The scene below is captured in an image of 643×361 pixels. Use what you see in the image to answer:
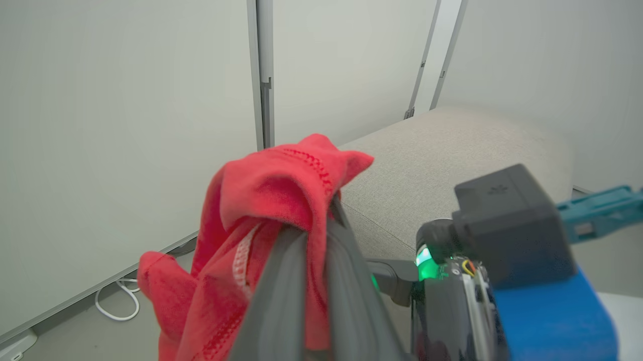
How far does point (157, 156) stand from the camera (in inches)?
22.62

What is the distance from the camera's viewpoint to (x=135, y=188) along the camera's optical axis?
56.7 cm

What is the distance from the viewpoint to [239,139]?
72.7cm

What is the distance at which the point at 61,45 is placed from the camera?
0.381 meters

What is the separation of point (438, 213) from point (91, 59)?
27.24 inches

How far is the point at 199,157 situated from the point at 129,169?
159 mm

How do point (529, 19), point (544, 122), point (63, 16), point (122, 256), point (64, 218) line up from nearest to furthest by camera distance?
point (63, 16) < point (64, 218) < point (122, 256) < point (529, 19) < point (544, 122)

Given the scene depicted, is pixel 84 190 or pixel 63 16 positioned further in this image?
pixel 84 190

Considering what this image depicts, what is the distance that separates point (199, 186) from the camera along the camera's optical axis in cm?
69.5

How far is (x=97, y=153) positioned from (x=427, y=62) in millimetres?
1474

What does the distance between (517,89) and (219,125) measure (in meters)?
1.292

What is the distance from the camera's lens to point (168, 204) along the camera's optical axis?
0.645 m

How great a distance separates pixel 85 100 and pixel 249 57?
1.212ft

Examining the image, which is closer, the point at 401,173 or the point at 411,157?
the point at 401,173

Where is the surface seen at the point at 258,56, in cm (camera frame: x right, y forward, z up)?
(-17.3, 66.4, 32.2)

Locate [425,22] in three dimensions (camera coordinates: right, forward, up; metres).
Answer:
(0.517, 1.198, 0.755)

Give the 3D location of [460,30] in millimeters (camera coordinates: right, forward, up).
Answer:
(688, 1180, 707)

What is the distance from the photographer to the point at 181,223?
2.295ft

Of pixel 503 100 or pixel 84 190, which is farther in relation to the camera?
pixel 503 100

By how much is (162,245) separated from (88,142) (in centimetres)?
34.2

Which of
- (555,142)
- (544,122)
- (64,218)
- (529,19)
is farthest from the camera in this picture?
(544,122)

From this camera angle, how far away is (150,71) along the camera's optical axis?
0.495 m

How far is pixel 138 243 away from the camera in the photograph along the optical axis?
0.626 metres
